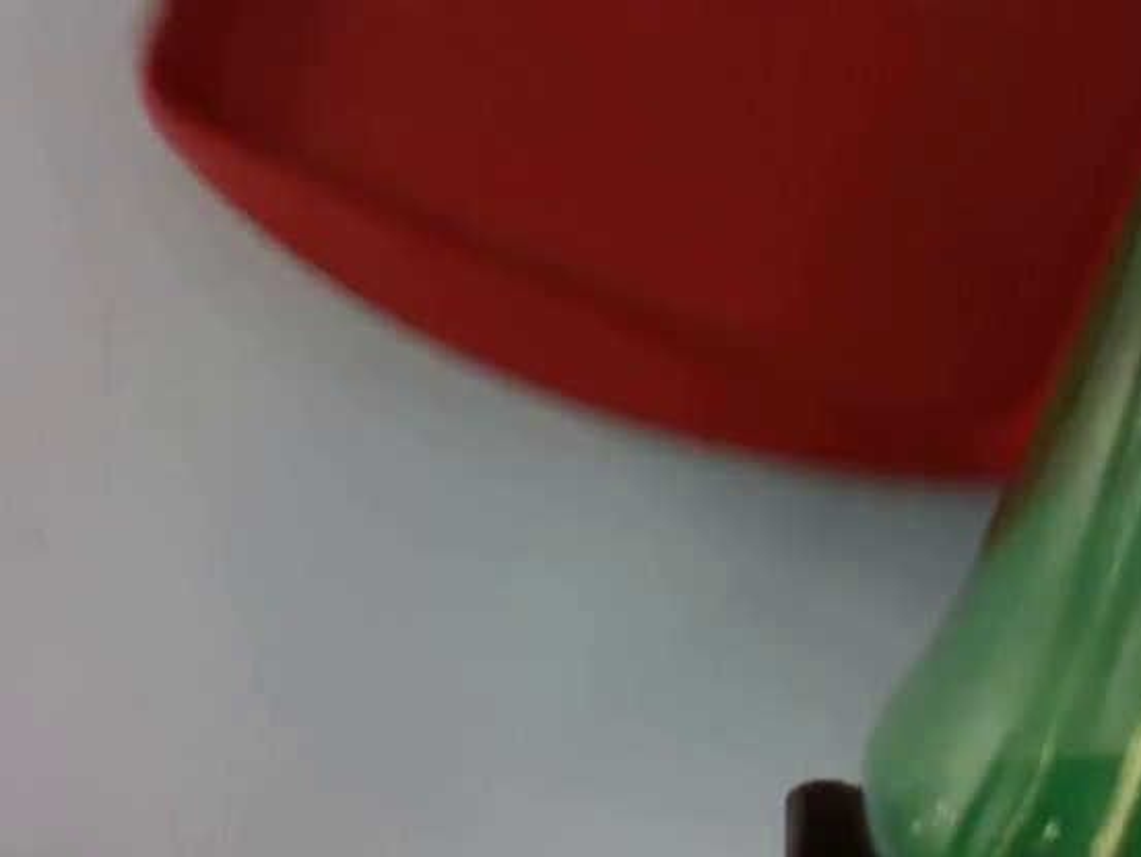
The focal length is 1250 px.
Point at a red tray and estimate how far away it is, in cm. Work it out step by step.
Position in the image: (799, 228)
Edges: (277, 237), (1113, 237)
Size in the image = 1113 − 277 = 836 px
Physical size ≈ 22.2 cm
Distance from the camera = focal length × physical size / size in the image = 1250 × 22.2 / 836 = 33.2 cm
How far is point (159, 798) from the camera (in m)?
0.329
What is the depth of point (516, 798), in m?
0.319
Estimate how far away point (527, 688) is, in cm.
32.4
